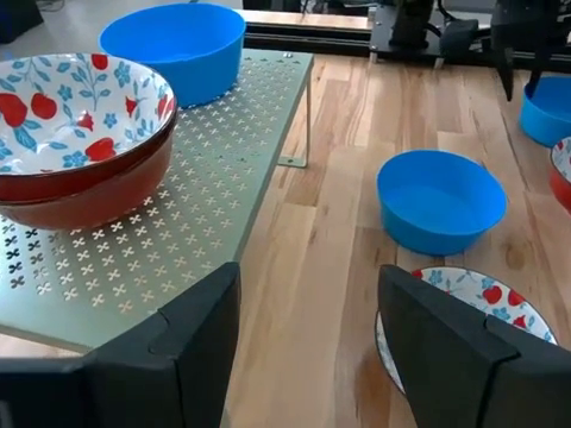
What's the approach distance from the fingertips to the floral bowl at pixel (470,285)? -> 16.7 cm
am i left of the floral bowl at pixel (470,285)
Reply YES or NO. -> YES
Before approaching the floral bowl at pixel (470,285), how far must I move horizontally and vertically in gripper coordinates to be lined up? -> 13.7 cm right, 9.7 cm down
